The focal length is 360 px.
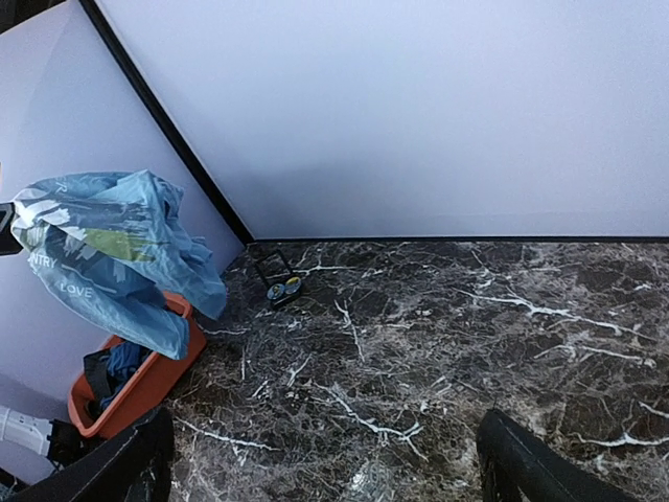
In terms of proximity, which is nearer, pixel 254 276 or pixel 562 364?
pixel 562 364

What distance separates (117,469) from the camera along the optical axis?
0.206 feet

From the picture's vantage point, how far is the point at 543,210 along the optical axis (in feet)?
1.725

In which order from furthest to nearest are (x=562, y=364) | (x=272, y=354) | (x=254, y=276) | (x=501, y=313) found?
(x=254, y=276) > (x=272, y=354) > (x=501, y=313) > (x=562, y=364)

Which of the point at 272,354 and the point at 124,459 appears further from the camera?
the point at 272,354

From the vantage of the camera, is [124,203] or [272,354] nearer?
[124,203]

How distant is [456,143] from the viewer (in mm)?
541

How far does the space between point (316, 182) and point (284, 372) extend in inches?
16.19

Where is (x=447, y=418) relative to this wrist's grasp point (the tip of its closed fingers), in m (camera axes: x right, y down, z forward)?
(0.154, 0.157, 0.304)

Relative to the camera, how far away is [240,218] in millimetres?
1075

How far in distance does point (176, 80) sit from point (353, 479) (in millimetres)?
911

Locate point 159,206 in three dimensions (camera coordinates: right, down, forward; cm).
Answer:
(-20.1, -5.5, 40.1)

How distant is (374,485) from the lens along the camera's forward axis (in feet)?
1.217

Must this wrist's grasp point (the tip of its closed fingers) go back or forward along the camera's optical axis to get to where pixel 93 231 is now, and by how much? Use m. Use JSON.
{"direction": "forward", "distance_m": 0.264}

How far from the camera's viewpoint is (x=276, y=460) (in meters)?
0.460

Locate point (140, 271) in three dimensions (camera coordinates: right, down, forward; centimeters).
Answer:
(-22.2, 2.3, 39.3)

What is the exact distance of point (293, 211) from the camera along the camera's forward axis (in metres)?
0.907

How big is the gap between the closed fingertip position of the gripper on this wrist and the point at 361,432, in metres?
0.400

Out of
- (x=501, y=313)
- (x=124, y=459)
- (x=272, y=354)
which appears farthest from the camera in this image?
(x=272, y=354)

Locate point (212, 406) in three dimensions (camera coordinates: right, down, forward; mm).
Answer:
(-210, 289, 607)

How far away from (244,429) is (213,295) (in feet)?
0.820

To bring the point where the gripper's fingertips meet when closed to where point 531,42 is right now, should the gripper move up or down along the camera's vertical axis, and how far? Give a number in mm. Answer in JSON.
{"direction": "up", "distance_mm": 330}

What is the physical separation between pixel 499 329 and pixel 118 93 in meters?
1.035

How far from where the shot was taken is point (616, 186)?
418mm

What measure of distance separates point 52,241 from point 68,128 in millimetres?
560

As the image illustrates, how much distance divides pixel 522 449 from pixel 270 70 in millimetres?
702

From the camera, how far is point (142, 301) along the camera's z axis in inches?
17.06
